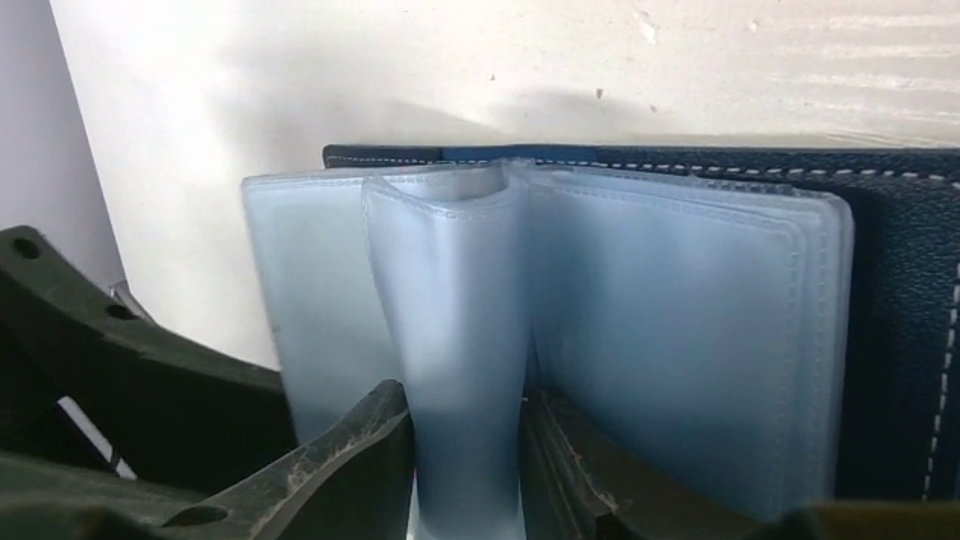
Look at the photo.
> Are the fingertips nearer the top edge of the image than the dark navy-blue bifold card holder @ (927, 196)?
No.
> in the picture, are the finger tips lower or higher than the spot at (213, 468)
Higher.
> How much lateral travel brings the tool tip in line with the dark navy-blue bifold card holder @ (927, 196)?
Right 58 mm.
